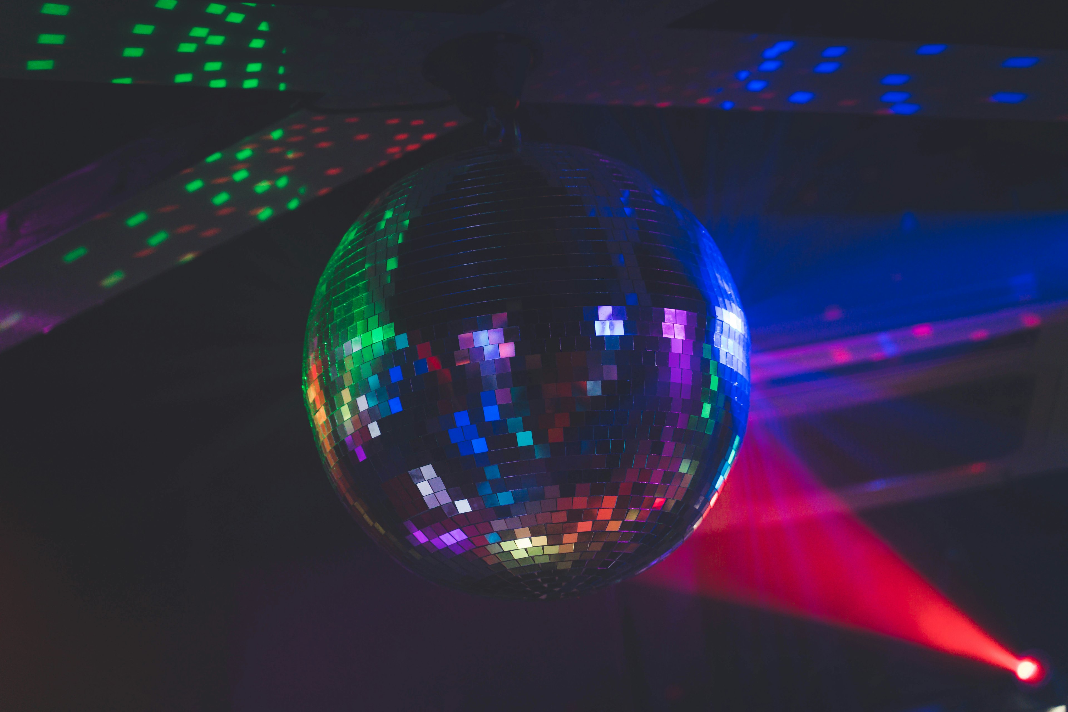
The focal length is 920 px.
how wide is the disco ball at x=528, y=371, more than 200 mm? Answer yes or no. -> yes
what depth is the disco ball at x=528, y=371 at
Answer in a sentence. -> From where the picture was taken, the disco ball at x=528, y=371 is about 647 mm away.
